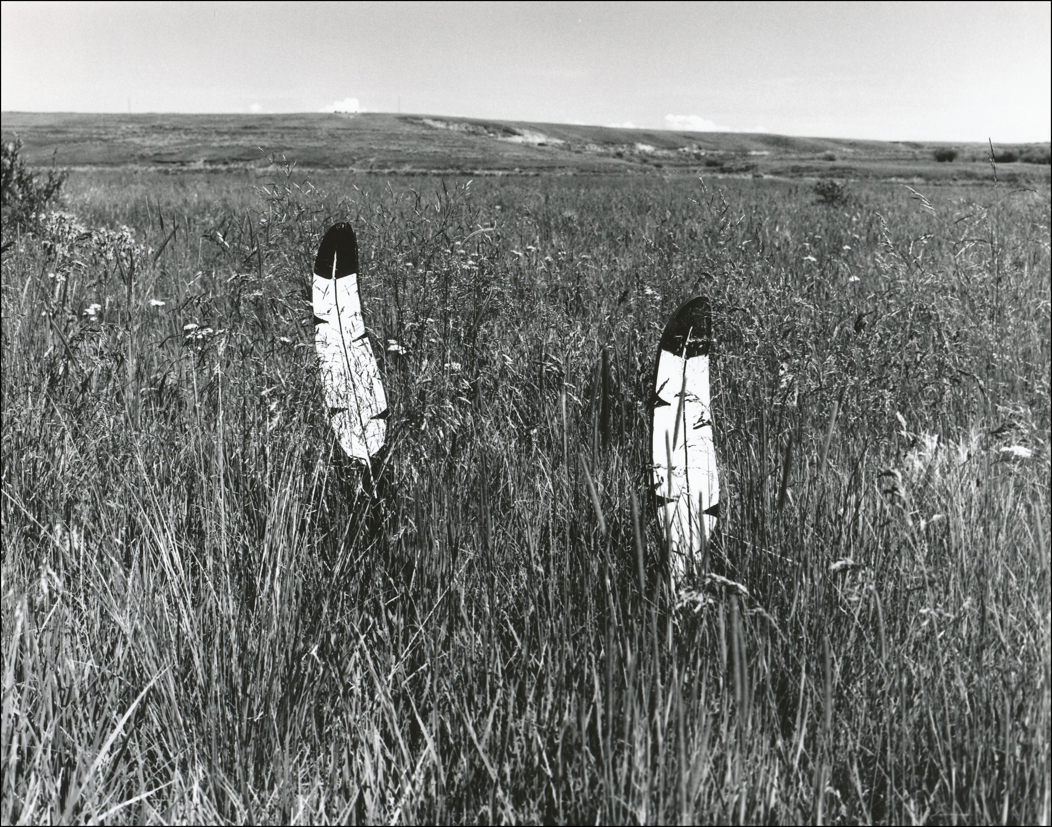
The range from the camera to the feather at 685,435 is 2.68 meters.
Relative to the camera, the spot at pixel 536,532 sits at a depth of 2.89 meters.
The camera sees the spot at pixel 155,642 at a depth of 2.53 meters.
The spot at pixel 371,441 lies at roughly 3.24 meters from the camera.
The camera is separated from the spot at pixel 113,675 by 2.44 meters.
